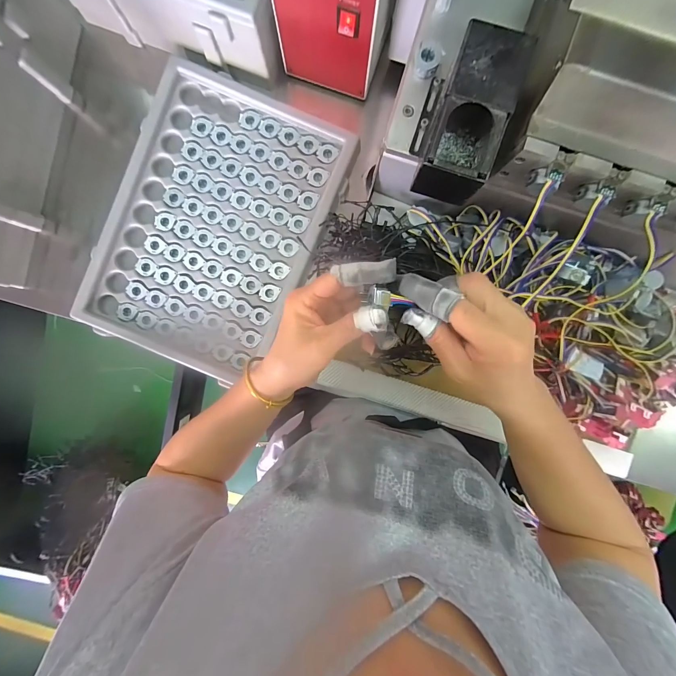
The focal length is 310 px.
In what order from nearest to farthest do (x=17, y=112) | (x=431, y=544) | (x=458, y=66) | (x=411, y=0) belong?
(x=431, y=544), (x=458, y=66), (x=411, y=0), (x=17, y=112)

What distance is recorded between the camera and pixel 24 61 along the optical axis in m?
0.394

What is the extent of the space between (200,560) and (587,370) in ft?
1.384

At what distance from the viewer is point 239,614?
17.1cm

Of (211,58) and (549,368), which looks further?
(211,58)

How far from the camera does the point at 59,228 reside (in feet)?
1.634

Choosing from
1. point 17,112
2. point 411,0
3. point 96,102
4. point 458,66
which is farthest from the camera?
point 96,102

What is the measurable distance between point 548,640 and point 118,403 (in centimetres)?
94.7

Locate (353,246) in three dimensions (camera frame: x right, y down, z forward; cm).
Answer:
(1.9, -11.8, 40.5)

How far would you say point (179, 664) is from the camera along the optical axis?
0.152m

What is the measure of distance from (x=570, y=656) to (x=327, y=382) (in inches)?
12.59

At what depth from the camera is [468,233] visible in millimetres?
393

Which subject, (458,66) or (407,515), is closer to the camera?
(407,515)

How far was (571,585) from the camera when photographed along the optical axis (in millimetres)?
248

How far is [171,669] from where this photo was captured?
150 millimetres

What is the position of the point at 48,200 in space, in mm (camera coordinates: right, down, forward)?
(-445, -211, 470)

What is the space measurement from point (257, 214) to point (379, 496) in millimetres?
395

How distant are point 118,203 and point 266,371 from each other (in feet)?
1.236

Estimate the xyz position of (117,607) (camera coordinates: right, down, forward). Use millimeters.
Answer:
(-122, 149, 170)

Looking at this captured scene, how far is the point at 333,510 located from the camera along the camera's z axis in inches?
8.73

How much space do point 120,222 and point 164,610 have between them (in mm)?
474

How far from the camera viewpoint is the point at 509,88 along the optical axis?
0.807ft

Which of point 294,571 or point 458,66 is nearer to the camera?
point 294,571
